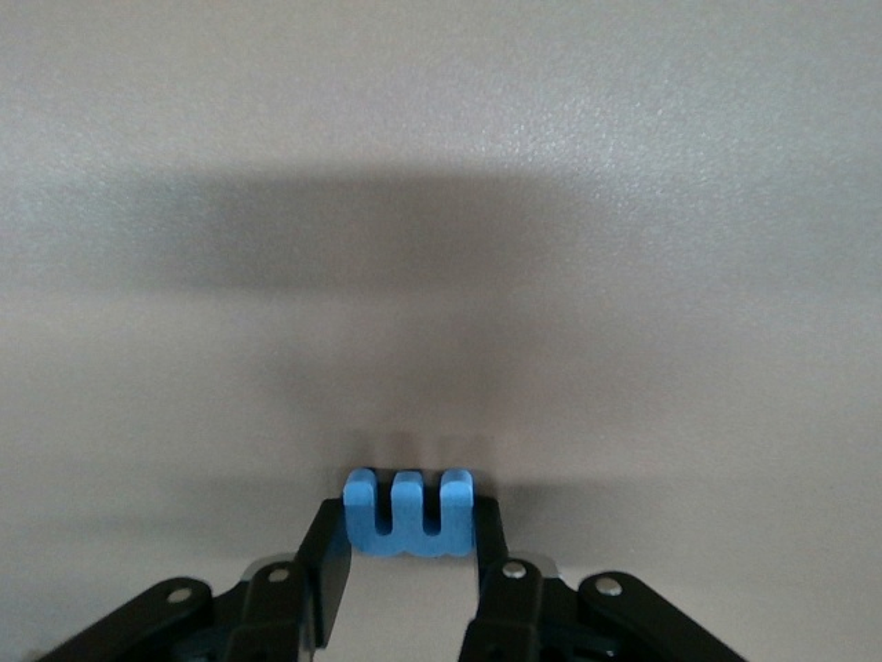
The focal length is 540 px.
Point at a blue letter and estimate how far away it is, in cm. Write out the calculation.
Position in the image: (409, 513)
Opposite edges: (343, 513), (473, 513)
Span in the image = 473 - 343 = 130 px
Actual span ~ 3.5 cm
Depth = focal length * actual span / span in the image = 540 * 3.5 / 130 = 14.5 cm
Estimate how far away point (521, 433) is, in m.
0.148
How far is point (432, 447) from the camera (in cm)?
15.1
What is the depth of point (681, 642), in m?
0.091
